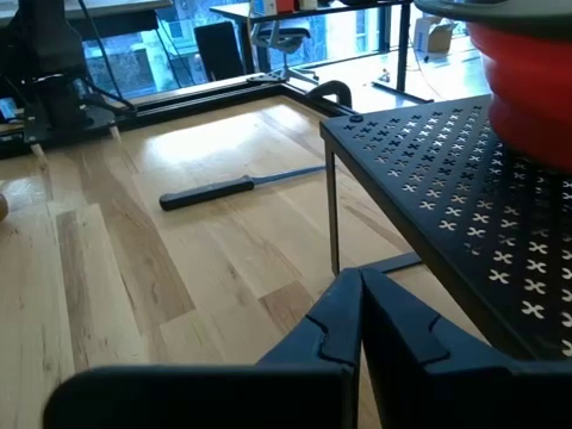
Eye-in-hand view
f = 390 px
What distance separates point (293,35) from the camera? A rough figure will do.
130 inches
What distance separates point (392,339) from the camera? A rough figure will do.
3 inches
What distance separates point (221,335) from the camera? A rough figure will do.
11 inches
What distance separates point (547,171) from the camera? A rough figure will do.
7 inches
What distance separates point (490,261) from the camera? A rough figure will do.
5 inches
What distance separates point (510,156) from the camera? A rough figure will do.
8 inches
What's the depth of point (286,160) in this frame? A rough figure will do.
21 inches
